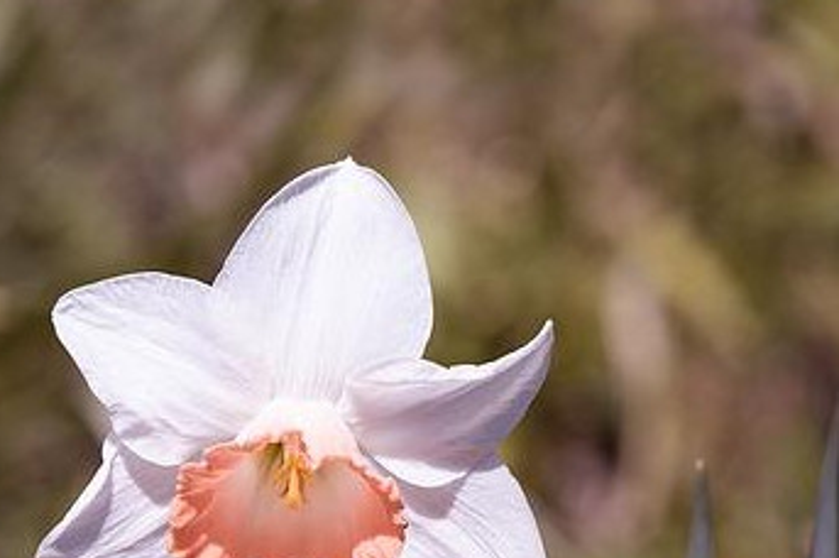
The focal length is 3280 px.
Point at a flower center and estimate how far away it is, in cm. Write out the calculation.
Pixel: (287, 517)
Opposite edges: (170, 542), (399, 495)
Size in the image = sqrt((399 - 170)**2 + (542 - 495)**2) = 234 px
Real size ~ 3.9 cm
Distance = focal length * real size / size in the image = 3280 * 3.9 / 234 = 54.7 cm
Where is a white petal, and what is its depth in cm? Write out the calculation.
Pixel: (331, 280)
Opposite edges: (316, 397), (343, 162)
Size in the image = sqrt((343 - 316)**2 + (397 - 162)**2) = 237 px
Real size ~ 3.9 cm
Distance = focal length * real size / size in the image = 3280 * 3.9 / 237 = 54.0 cm
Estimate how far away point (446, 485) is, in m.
0.555
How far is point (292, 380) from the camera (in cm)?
54.5
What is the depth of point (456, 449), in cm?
54.7
